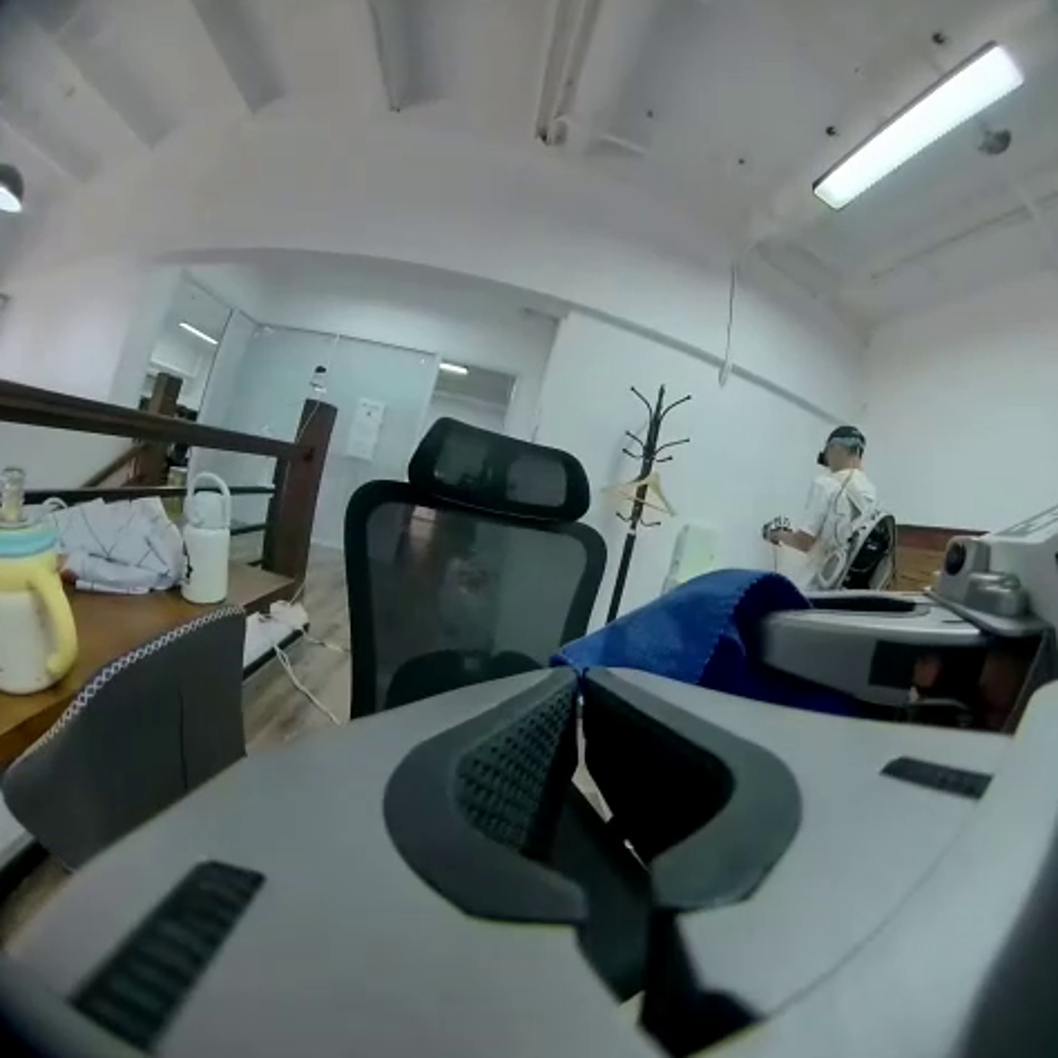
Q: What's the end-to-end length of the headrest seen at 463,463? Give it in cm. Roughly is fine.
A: roughly 34 cm
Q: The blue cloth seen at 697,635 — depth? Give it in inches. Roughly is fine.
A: roughly 5 in
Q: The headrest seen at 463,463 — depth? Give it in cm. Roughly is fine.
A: roughly 61 cm
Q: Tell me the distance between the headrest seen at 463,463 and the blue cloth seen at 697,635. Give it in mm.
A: roughly 565 mm
